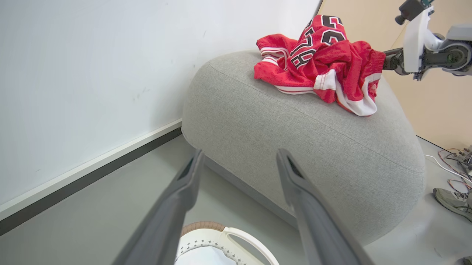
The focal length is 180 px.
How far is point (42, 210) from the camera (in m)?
0.375
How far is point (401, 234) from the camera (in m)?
0.583
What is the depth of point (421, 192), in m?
0.306
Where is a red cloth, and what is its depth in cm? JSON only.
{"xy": [326, 66], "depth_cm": 34.4}
